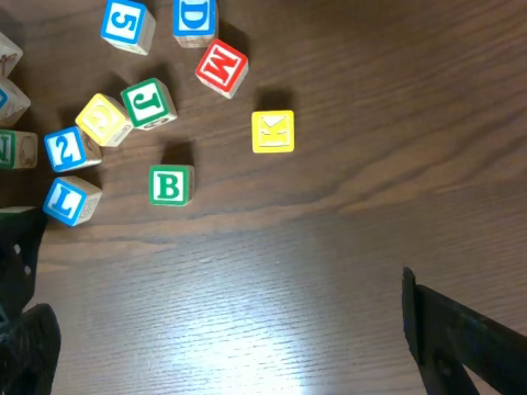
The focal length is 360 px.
If the yellow block at (x=273, y=122) were moved slightly leftward in the frame, would it get farther from the yellow cube at (x=103, y=121) in the image?
=> no
After a left-right mirror of this image, would the yellow cube at (x=103, y=121) sit in the left or right half?
=> right
